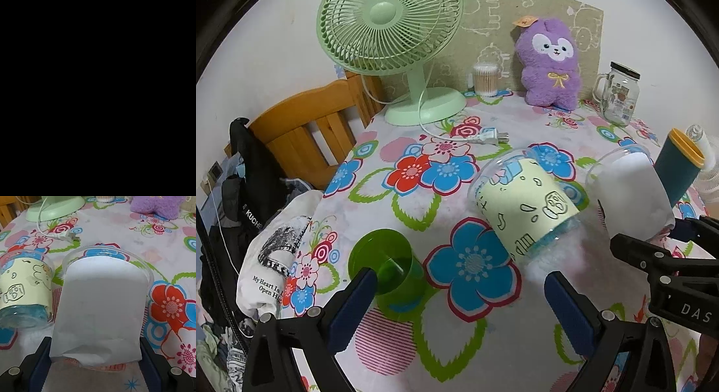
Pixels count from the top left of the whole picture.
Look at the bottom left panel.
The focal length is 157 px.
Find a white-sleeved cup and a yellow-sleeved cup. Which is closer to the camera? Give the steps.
White-sleeved cup: at (100, 304), depth: about 9.5 cm
Yellow-sleeved cup: at (25, 292), depth: about 13.8 cm
Compare the depths: 9.5 < 13.8
Closer: white-sleeved cup
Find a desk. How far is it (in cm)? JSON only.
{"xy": [172, 259], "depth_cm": 22.6}
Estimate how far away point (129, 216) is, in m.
0.314
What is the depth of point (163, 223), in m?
0.294
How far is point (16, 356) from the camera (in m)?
0.161
